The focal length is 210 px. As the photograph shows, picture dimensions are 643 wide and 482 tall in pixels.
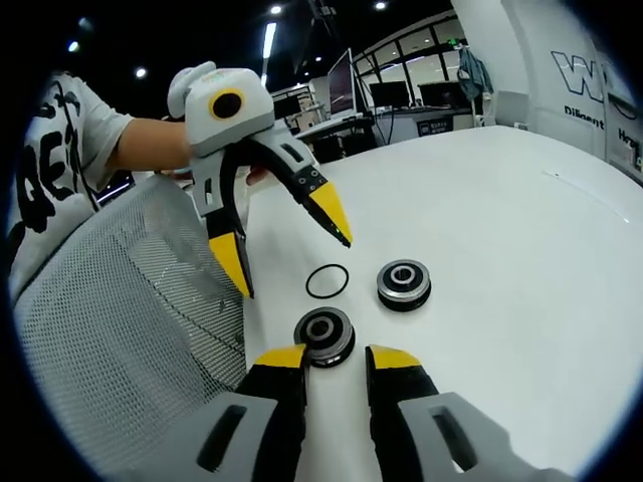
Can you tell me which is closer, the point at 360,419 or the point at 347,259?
the point at 360,419

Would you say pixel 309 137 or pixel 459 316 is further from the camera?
pixel 309 137

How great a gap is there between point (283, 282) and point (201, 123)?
172mm

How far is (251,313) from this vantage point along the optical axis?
19.5cm

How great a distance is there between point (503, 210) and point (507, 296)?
14.3cm

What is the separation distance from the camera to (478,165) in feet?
1.080

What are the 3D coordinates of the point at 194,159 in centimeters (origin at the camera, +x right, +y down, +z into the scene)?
(-12.0, -7.7, 14.9)

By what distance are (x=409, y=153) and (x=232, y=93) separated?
0.480 m

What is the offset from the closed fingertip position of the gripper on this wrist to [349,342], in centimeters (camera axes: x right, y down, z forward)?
(0.8, 0.1, 0.3)

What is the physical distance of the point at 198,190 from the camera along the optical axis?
14.3 cm

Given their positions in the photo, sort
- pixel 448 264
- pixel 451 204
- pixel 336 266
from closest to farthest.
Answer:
pixel 448 264, pixel 336 266, pixel 451 204

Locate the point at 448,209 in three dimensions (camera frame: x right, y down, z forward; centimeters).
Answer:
(15.0, -4.8, 23.9)

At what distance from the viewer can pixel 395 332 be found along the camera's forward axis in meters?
0.138

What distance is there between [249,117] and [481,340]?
23.6 cm

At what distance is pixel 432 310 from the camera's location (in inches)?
5.58

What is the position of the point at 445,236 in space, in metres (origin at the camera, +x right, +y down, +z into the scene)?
(0.121, -0.011, 0.202)

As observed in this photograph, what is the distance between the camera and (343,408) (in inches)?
4.09

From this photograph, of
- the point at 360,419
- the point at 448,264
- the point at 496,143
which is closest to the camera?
the point at 360,419

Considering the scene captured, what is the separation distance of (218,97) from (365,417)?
22.8cm

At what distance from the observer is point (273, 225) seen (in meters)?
0.347

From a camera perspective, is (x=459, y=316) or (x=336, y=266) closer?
(x=459, y=316)

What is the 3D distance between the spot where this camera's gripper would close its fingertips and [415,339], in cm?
5.4

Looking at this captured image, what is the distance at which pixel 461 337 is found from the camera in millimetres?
115

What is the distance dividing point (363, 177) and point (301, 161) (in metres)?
0.278

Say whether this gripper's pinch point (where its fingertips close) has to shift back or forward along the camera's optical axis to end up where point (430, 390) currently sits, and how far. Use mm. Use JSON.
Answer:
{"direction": "back", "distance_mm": 68}

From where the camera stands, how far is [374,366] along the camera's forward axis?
82 mm

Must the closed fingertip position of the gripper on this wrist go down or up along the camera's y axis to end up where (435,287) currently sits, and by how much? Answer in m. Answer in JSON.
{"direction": "up", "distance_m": 0.028}
